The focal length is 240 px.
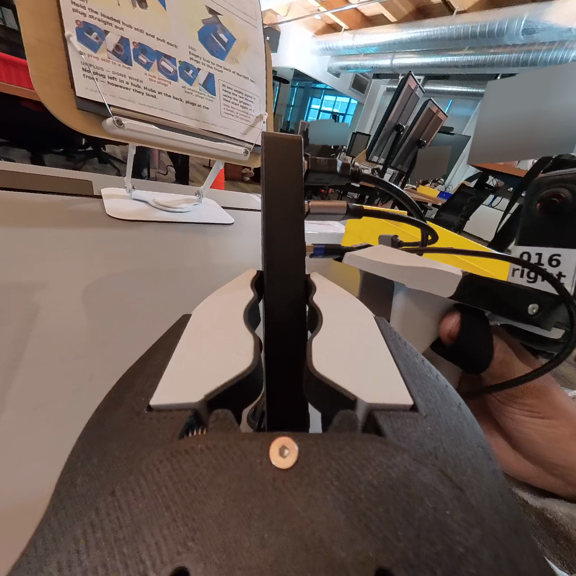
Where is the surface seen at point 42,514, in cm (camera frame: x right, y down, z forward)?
(-12.1, 11.2, 11.9)

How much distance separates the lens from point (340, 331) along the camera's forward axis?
8.6 centimetres

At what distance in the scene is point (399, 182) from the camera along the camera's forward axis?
6.135 ft

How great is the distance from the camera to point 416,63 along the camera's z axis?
4.836m

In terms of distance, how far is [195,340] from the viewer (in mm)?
82

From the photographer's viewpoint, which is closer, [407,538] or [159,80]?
[407,538]

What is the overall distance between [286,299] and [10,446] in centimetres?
17.6

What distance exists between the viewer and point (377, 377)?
7.0cm

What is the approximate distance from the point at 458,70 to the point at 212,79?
21.199 ft

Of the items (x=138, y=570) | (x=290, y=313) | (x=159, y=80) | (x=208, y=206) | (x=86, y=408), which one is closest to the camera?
(x=138, y=570)

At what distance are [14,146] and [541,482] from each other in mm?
2567

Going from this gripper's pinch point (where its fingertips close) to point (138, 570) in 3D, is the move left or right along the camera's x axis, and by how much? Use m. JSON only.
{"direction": "left", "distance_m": 0.021}

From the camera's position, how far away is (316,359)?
0.248 feet

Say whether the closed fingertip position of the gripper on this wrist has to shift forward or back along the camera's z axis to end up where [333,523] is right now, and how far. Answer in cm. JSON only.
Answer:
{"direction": "back", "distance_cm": 10.4}

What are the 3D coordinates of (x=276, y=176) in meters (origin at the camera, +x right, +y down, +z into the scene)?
(-0.006, -0.055, 0.120)

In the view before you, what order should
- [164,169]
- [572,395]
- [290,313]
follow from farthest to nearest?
1. [164,169]
2. [572,395]
3. [290,313]

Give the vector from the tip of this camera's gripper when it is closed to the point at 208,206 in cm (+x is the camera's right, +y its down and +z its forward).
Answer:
(-18.1, -17.7, 40.9)

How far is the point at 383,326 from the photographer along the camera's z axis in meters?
0.088

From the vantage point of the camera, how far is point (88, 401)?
6.46 inches

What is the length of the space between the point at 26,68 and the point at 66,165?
1970 mm

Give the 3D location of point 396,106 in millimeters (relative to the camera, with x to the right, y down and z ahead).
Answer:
(443, -744, 988)

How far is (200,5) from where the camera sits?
14.33 inches

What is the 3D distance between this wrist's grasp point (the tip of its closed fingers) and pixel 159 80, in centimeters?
39.1

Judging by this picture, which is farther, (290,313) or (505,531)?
(290,313)

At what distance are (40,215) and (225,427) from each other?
46.3 centimetres

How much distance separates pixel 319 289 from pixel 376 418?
2.29 inches

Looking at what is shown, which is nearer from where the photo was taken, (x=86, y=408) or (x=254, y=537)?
(x=254, y=537)
